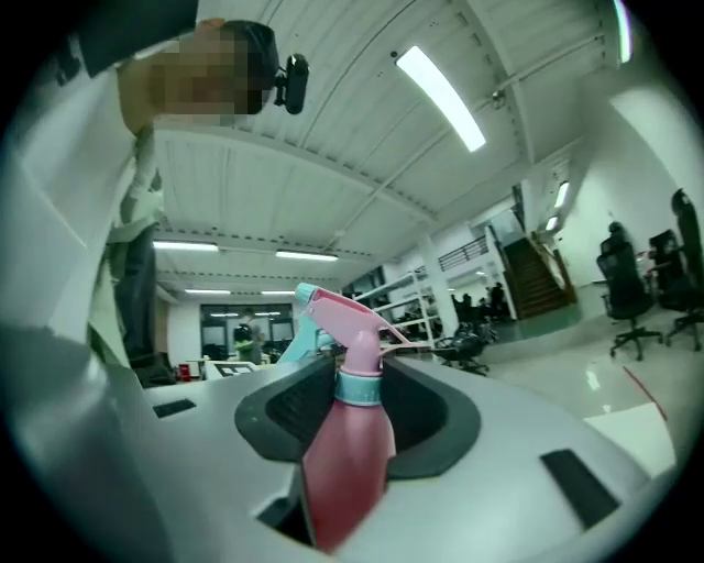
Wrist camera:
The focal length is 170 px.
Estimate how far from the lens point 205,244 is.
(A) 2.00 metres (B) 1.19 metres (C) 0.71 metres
(A) 2.00 metres
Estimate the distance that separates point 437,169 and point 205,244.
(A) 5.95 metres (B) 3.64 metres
(B) 3.64 metres
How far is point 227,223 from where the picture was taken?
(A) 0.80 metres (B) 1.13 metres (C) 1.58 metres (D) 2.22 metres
(D) 2.22 metres
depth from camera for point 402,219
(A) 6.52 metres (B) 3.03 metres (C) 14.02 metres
(B) 3.03 metres
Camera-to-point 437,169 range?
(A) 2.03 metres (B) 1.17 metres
(A) 2.03 metres
